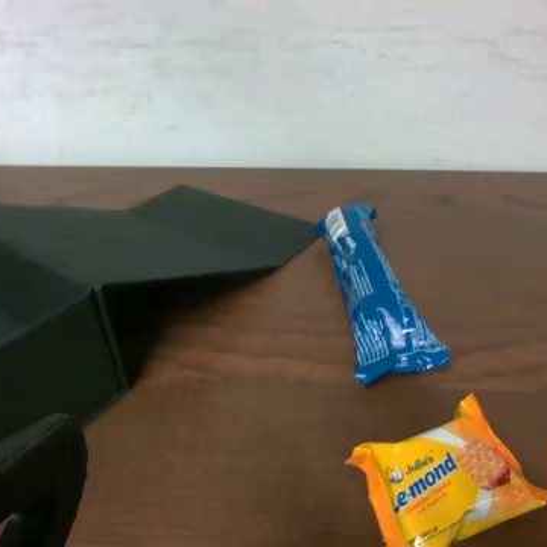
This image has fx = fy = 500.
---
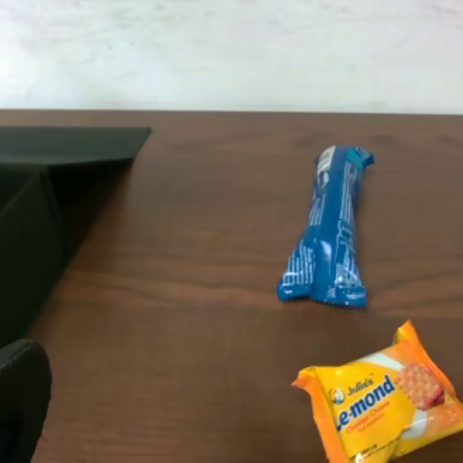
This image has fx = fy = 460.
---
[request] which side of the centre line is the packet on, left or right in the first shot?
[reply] right
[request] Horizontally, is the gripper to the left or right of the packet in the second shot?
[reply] left
